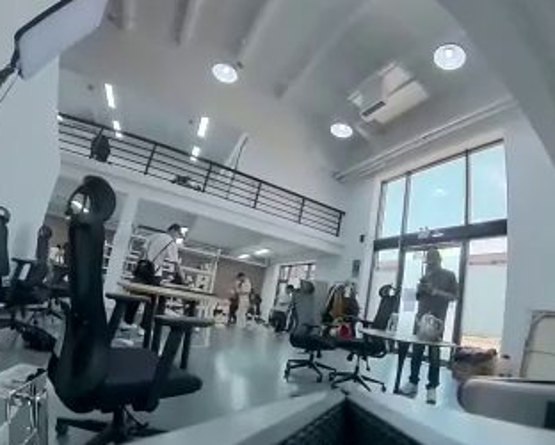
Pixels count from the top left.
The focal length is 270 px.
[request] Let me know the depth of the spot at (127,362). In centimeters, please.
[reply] About 108.2cm from the camera.
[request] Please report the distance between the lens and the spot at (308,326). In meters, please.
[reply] Roughly 2.988m.
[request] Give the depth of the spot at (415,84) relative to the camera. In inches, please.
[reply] That's 185.8in.
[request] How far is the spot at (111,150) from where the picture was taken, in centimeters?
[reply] Somewhere near 630.5cm.
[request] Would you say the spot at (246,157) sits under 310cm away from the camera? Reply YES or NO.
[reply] NO
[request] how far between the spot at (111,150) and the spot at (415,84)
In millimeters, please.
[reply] Roughly 6945mm.
